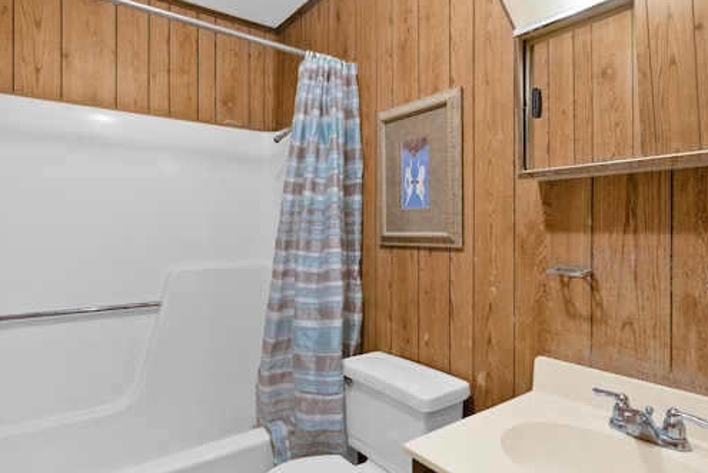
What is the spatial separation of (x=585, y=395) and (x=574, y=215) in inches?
18.8

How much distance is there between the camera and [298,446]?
1.69m

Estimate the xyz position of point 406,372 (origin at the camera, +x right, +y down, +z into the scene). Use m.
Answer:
(0.19, 0.48, 1.49)

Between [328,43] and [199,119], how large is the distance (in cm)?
84

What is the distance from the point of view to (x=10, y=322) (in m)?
1.72

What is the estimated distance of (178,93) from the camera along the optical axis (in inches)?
88.6

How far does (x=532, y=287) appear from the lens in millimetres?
1252

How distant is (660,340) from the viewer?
3.33 feet

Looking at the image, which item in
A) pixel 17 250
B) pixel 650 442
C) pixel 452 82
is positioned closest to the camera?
pixel 650 442

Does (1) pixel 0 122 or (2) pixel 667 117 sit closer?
(2) pixel 667 117

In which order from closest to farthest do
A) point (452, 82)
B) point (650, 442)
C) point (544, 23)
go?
point (650, 442), point (544, 23), point (452, 82)

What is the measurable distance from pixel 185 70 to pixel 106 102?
45cm

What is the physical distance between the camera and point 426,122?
1548mm

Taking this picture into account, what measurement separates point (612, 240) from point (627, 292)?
0.13 meters

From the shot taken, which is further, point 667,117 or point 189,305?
point 189,305

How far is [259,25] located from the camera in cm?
248

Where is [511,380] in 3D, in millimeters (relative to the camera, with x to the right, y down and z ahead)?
(482, 443, 1302)

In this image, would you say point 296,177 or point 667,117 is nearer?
point 667,117

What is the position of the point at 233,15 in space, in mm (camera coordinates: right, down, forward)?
(-696, -1284, 2366)

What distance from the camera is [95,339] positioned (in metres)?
1.90

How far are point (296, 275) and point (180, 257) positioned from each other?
756mm

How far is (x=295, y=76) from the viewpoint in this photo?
239 cm

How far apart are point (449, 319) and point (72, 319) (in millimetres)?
1659
